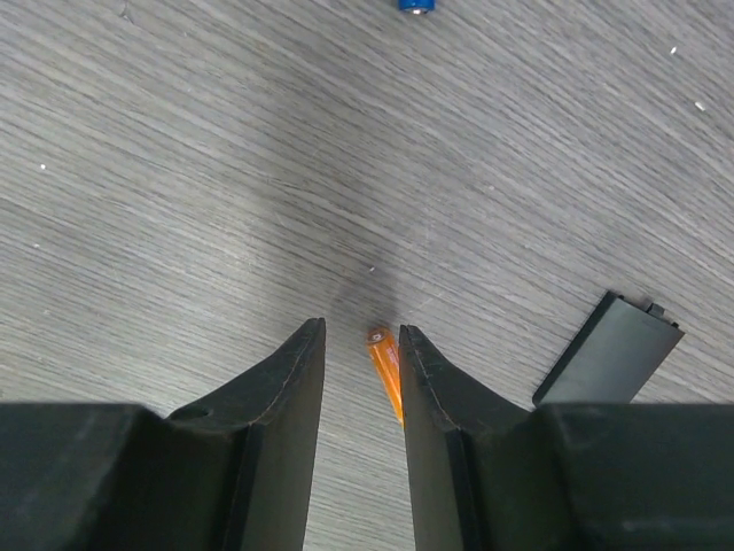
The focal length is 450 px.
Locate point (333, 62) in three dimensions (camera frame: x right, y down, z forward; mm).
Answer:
(-11, -63, 132)

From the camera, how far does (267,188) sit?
0.143 meters

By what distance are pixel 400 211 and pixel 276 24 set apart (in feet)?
0.218

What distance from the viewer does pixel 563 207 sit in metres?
0.156

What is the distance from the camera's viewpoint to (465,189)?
0.150 meters

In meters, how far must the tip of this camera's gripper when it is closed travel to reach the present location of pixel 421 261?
0.032

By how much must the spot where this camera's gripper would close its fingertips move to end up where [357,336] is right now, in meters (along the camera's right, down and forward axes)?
(-0.001, 0.005, 0.017)

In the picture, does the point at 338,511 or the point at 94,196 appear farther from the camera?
the point at 338,511

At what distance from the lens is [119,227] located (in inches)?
5.62

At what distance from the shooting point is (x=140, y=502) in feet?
0.118

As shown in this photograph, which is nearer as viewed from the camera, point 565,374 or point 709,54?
point 709,54

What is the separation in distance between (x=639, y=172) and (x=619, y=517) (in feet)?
0.509

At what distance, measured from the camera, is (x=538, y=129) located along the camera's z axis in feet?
0.476

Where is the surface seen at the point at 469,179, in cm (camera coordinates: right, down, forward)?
(3.3, -3.2, 14.9)

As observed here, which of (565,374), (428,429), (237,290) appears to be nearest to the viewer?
(428,429)

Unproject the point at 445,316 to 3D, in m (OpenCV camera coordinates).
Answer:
(0.028, 0.015, 0.167)

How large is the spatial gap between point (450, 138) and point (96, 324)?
135 millimetres

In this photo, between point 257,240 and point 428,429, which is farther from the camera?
point 257,240

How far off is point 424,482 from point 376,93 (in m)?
0.108

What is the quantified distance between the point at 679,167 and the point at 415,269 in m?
0.099

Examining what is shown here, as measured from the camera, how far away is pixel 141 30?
0.124 metres

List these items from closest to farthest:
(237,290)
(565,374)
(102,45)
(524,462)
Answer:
(524,462), (102,45), (237,290), (565,374)

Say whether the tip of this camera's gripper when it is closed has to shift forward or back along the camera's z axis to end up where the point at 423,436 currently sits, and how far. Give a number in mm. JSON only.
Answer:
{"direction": "back", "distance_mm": 69}

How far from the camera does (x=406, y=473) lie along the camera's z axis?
0.633 ft

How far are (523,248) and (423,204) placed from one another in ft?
0.133

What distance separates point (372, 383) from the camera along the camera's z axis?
0.572 feet

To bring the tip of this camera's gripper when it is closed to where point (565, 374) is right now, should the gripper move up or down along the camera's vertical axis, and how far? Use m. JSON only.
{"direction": "down", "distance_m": 0.022}
